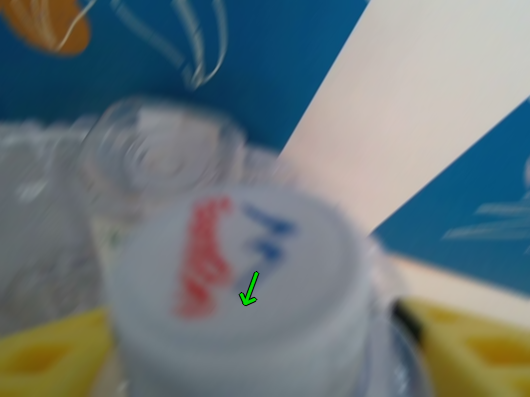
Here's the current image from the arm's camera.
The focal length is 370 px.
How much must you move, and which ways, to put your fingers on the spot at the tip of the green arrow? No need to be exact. left 1 cm, up 2 cm and back 1 cm
